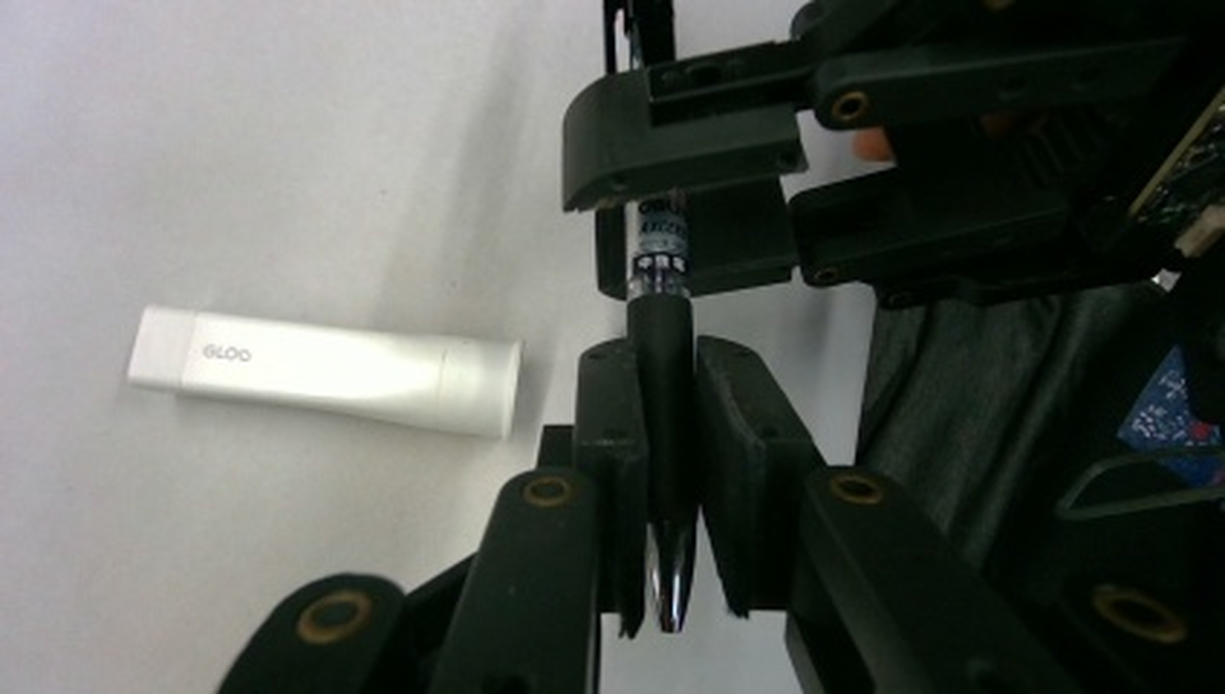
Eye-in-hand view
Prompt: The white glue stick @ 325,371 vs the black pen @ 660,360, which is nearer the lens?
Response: the black pen

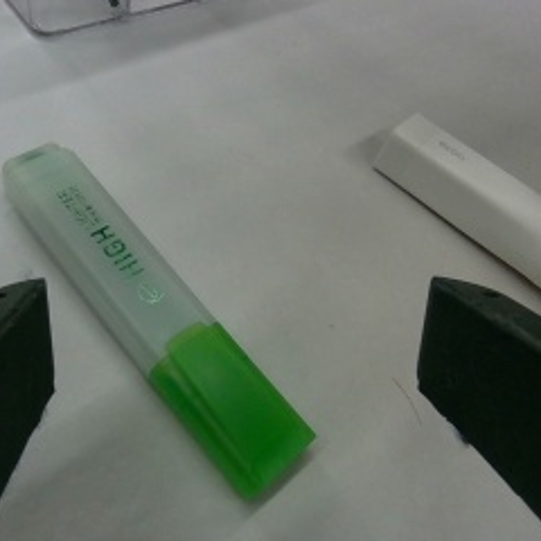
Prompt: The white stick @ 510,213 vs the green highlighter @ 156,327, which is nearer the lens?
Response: the green highlighter

